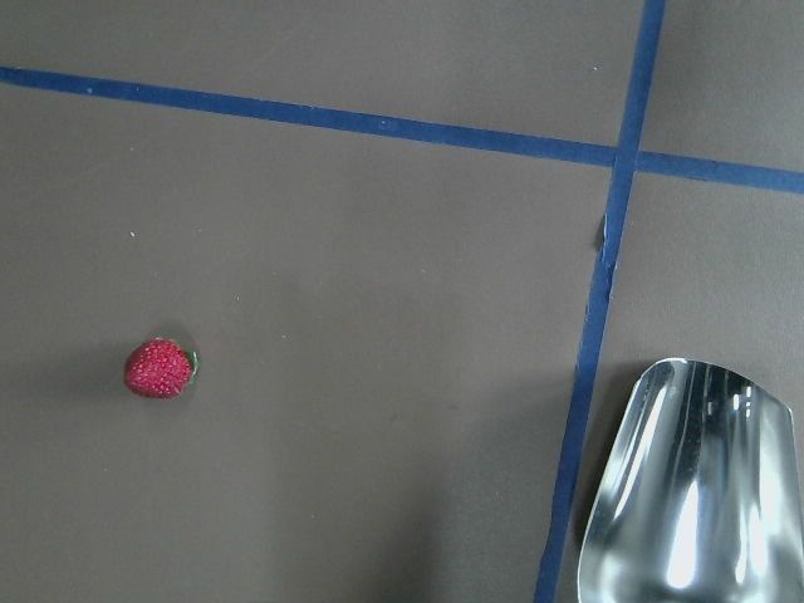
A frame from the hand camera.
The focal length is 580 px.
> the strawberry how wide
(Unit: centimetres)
Something like 3.0 cm.
